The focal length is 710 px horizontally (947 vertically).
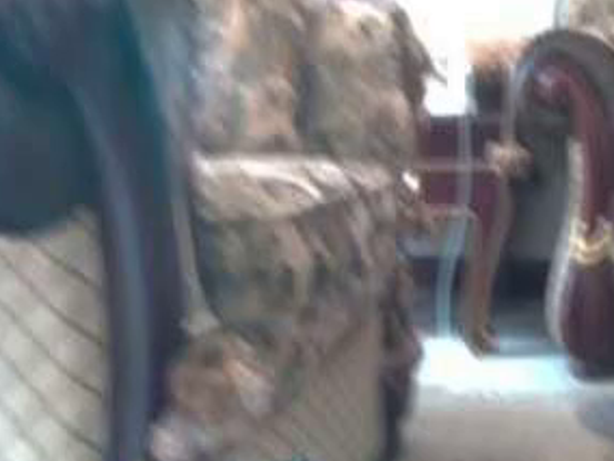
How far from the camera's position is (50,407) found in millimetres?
577

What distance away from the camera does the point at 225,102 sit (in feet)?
3.95

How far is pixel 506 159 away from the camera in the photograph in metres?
1.72

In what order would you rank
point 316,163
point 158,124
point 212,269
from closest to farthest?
1. point 158,124
2. point 212,269
3. point 316,163

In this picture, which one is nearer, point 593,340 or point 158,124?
point 158,124

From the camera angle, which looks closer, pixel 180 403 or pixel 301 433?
pixel 180 403

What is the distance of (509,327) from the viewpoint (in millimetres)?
2050

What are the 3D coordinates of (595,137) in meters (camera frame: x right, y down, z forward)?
(0.705, -0.175, 1.630)

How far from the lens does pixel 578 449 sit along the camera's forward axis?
52.02 inches

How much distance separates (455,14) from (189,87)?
2227 millimetres

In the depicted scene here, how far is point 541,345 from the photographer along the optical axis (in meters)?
1.91

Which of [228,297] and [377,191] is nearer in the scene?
[228,297]

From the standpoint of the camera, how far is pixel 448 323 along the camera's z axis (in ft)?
6.58

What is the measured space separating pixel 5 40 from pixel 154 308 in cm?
18.7

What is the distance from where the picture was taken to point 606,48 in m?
1.64

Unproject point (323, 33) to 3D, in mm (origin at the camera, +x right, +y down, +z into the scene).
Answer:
(35, -276, 1326)

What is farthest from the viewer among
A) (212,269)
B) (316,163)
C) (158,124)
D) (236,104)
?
(236,104)

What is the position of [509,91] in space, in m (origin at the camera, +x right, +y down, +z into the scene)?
(0.516, -0.269, 1.740)

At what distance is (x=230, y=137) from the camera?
3.902 feet

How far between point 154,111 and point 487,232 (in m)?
1.41

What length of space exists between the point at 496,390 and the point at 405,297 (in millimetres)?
445

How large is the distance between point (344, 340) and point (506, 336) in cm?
107.5

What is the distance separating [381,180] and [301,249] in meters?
0.35
